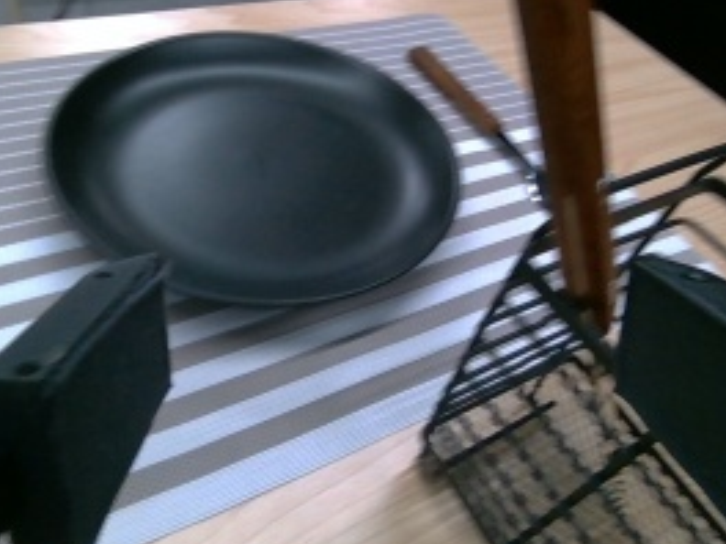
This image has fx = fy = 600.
**How far do you reckon the surface at <587, 185> is from the surface at <455, 446> in cm? Number only.**
14.9

**From where this photo was taken, how far away is the surface at <587, 185> in cm? Number only.**
11.9

**Estimate depth: the surface at <606, 539>. Measure in cm. Number only.**
23.3

